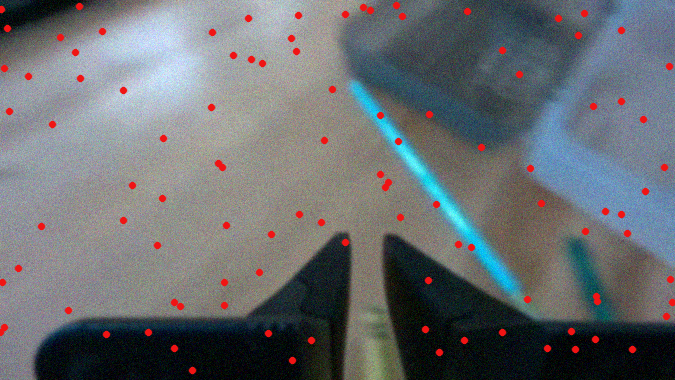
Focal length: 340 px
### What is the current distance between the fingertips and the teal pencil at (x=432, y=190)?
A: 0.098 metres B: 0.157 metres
A

